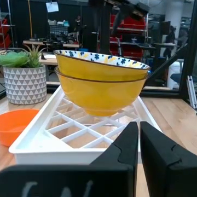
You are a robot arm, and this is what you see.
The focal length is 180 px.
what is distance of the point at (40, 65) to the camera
About 663 millimetres

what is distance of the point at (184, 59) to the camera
About 722 millimetres

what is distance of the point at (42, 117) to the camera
About 221 millimetres

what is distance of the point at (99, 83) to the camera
About 183 millimetres

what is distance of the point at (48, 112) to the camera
About 240 millimetres

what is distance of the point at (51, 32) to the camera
About 5001 millimetres

